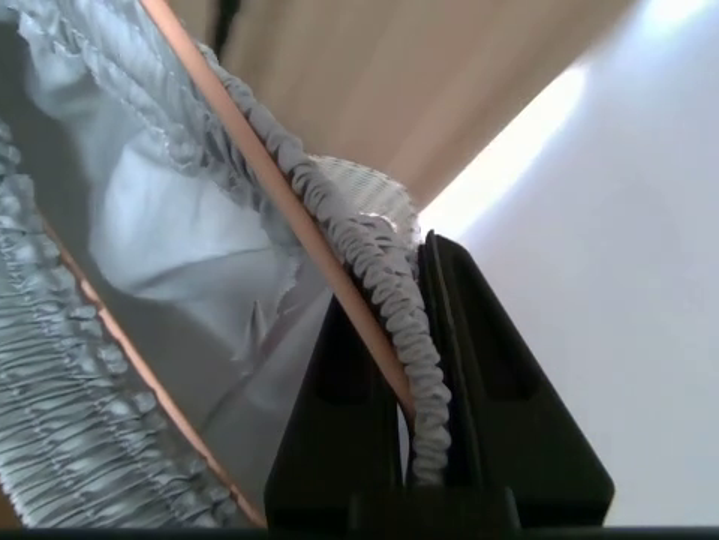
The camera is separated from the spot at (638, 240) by 0.893 meters.
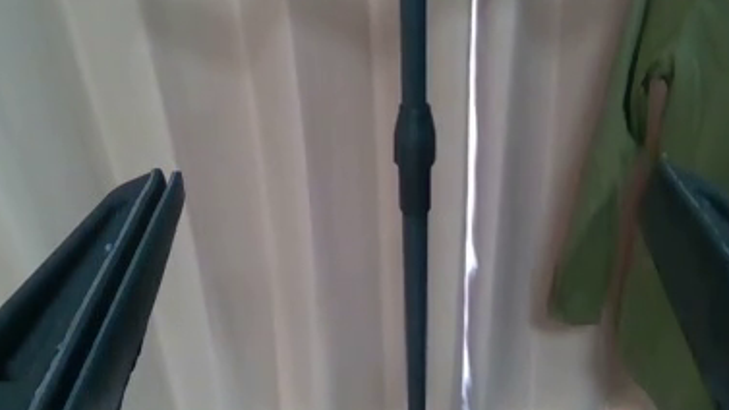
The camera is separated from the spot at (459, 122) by 0.717 meters.
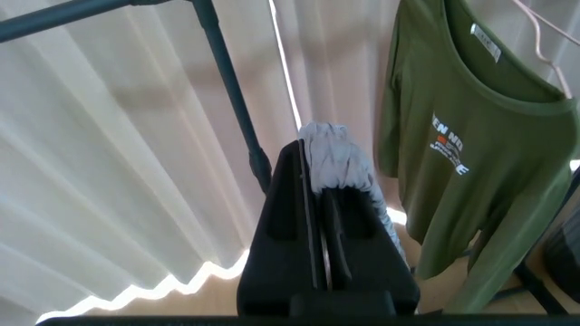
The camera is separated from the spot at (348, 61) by 0.618 meters.
